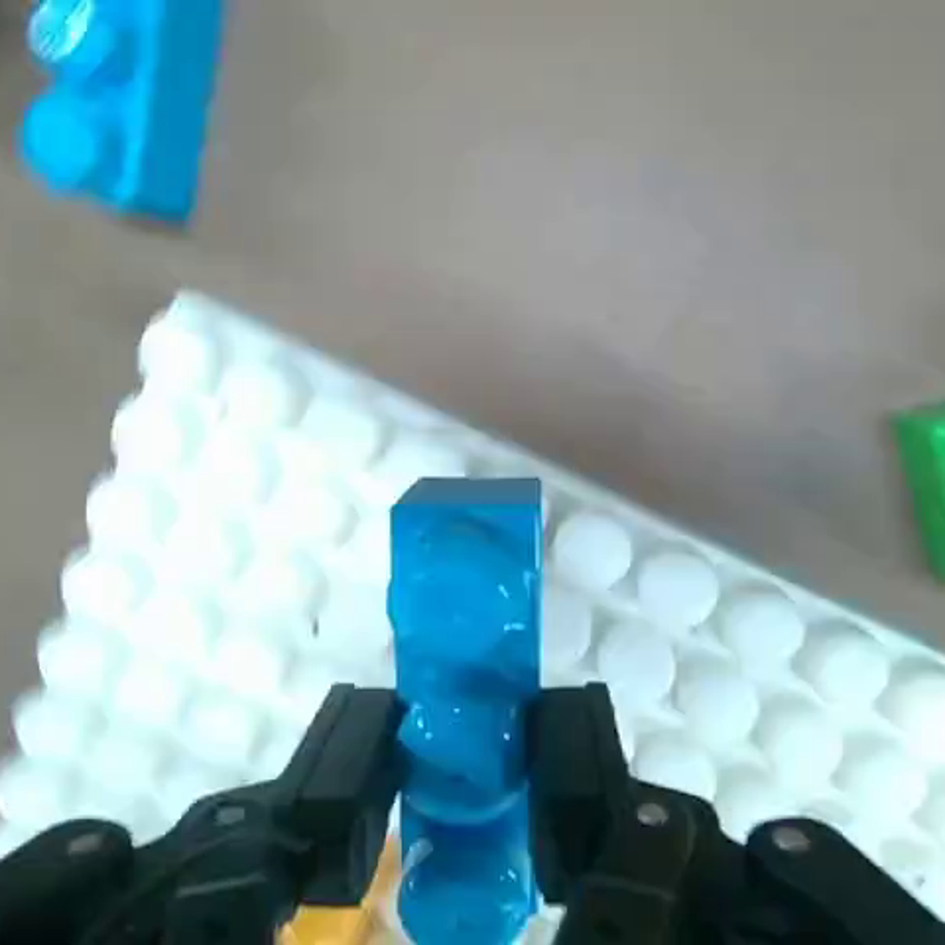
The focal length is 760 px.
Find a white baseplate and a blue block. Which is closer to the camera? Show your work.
White baseplate: at (225, 585), depth ≈ 28.1 cm
Blue block: at (115, 132), depth ≈ 24.4 cm
Compare the depths: 24.4 < 28.1
Answer: blue block
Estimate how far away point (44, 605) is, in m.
0.322
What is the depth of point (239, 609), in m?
0.284
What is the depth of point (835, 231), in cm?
26.6
